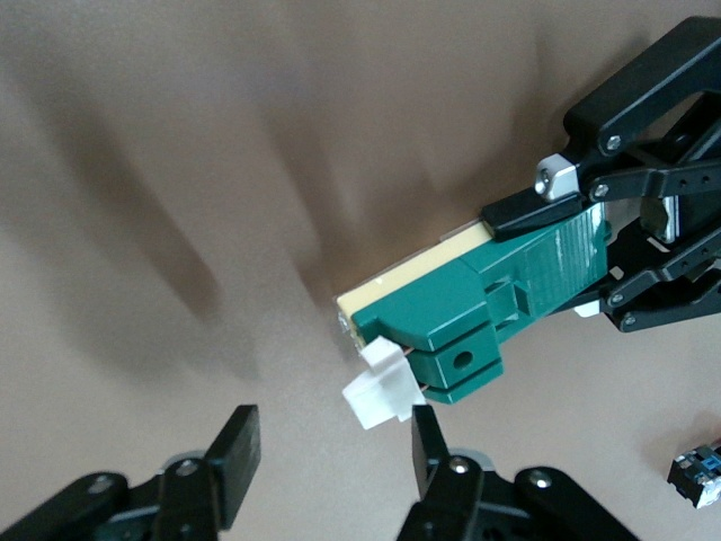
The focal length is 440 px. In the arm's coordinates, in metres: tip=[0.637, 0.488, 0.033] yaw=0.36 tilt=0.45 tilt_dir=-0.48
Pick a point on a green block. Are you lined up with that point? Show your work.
Green block: at (454, 315)
Where the gripper would land: (309, 364)
Gap right in the picture ≈ 0.047 m
Gap up in the picture ≈ 0.041 m
Picture right, in the arm's axes = (cos(yaw), sin(yaw)) = (cos(0.36), sin(0.36)) = (0.936, 0.352)
Picture up, in the arm's axes = (-sin(yaw), cos(yaw)) = (-0.352, 0.936)
Move = gap right · picture right + gap up · picture up = 0.047 · (0.936, 0.352) + 0.041 · (-0.352, 0.936) = (0.030, 0.055) m
New position = tip + move = (0.637, 0.488) + (0.030, 0.055) = (0.667, 0.543) m
Length of the move = √(0.030² + 0.055²) = 0.063 m
Lined up (within 0.02 m)? 0.063 ≥ 0.02, so no
